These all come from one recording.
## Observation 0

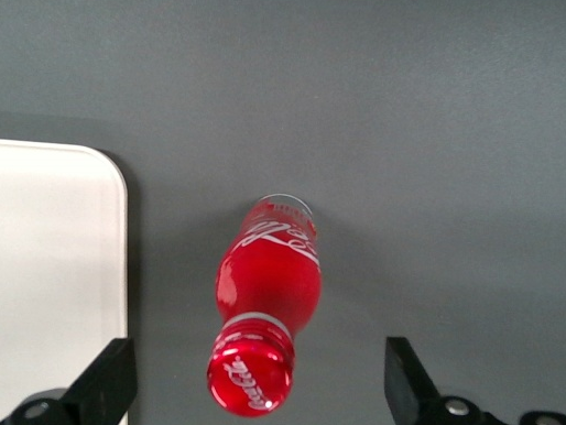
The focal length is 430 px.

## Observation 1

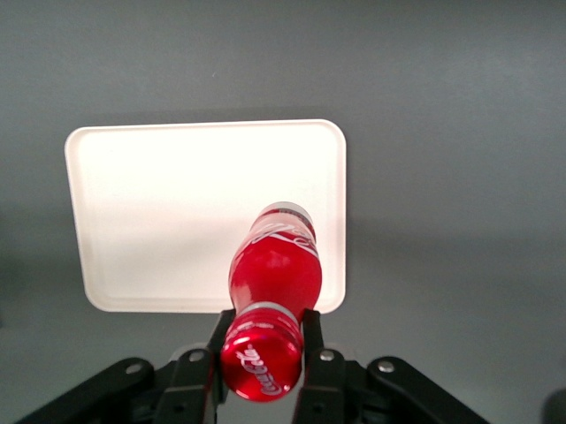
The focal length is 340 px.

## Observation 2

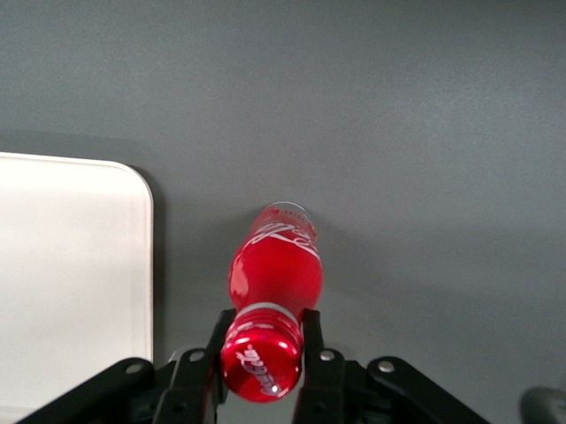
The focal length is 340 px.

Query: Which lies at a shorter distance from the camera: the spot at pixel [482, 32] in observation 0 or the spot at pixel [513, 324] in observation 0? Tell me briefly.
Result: The spot at pixel [482, 32] in observation 0, I think.
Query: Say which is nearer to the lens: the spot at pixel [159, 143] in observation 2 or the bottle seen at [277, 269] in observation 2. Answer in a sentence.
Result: The bottle seen at [277, 269] in observation 2 is the nearer one.
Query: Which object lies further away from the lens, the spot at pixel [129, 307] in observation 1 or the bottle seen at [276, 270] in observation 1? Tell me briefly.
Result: Farther: the spot at pixel [129, 307] in observation 1
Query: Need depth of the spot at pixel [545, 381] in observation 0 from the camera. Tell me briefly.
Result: 33.4 cm.
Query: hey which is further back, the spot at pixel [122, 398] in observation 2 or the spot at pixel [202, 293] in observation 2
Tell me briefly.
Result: The spot at pixel [202, 293] in observation 2, I'd say.
